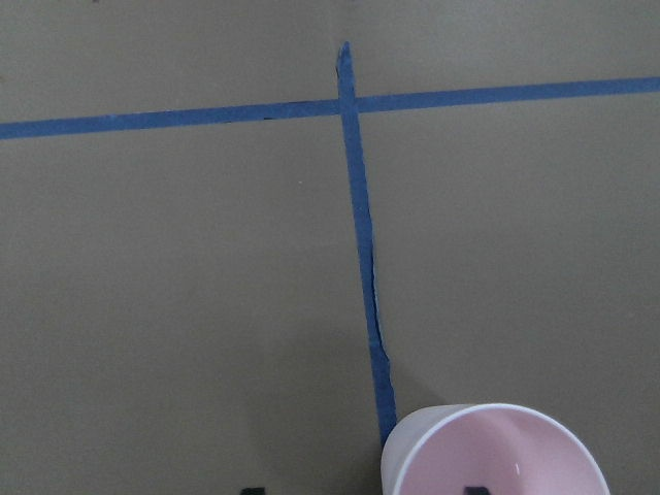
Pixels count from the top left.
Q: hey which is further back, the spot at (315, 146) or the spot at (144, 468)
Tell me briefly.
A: The spot at (315, 146), I'd say.
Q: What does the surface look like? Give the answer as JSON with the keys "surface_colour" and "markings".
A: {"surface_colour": "grey-brown", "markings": "crossing strips of blue tape"}
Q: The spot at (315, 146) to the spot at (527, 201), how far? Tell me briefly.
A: ~0.125 m
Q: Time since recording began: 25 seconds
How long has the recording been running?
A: The recording has been running for 25 seconds.
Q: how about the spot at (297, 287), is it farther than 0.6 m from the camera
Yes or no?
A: no
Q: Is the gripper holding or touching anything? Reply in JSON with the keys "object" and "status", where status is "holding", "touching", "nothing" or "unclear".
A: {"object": "pale pink cup", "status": "unclear"}
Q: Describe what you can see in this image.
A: A flat grey-brown surface is marked with strips of blue tape that cross near the top. In the lower right there is a pale pink, round, open container that looks like a cup, partly cut off by the bottom edge. Small dark tips show at the bottom edge of the view.
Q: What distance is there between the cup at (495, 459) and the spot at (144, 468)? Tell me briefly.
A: I get 0.175 m.
